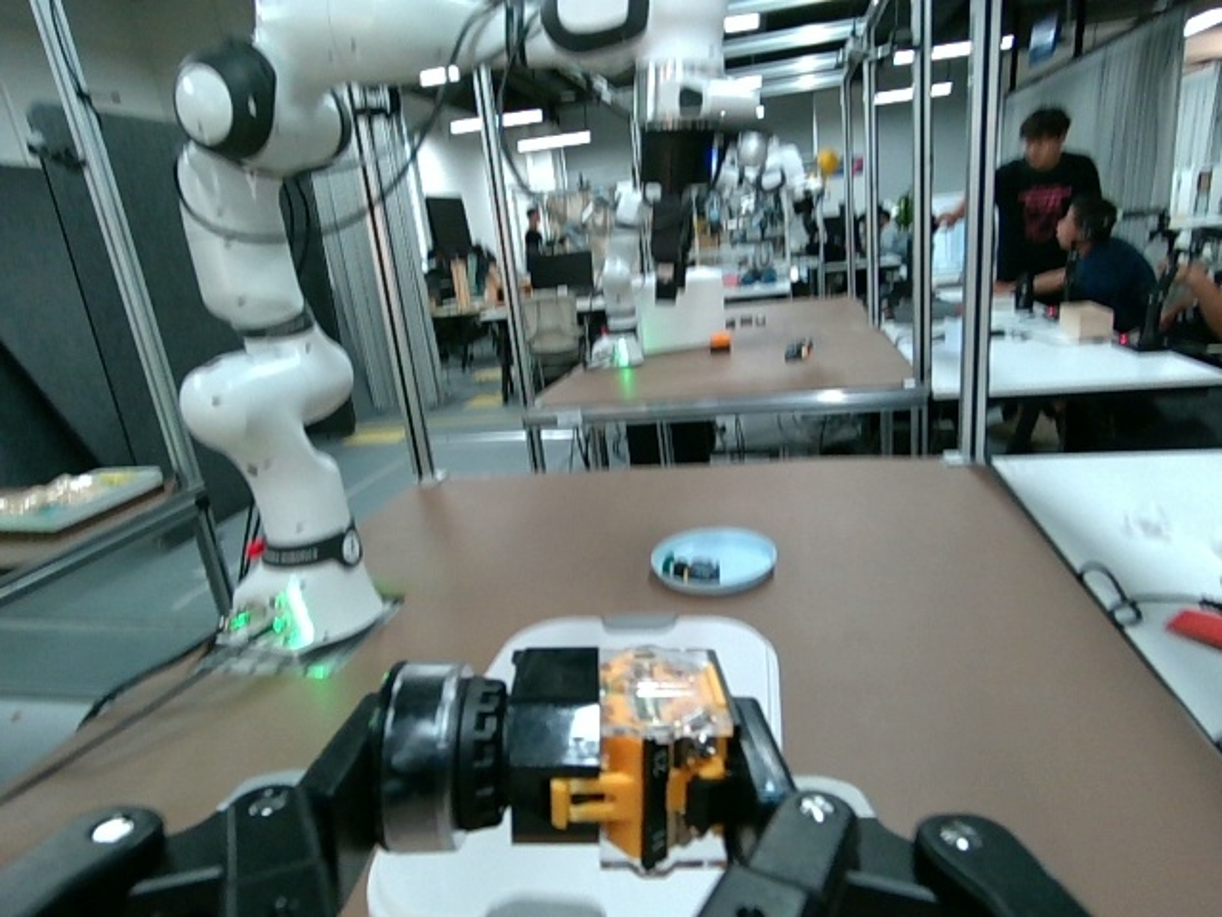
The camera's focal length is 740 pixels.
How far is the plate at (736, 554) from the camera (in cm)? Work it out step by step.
True size ~ 17.7 cm
Opposite edges: (652, 561), (774, 561)
Size in pixels = 774 - 652 = 122 px
Depth = focal length * true size / size in pixels = 740 * 17.7 / 122 = 107.4 cm
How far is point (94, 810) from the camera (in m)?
0.72
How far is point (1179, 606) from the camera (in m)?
0.87
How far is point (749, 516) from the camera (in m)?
1.27
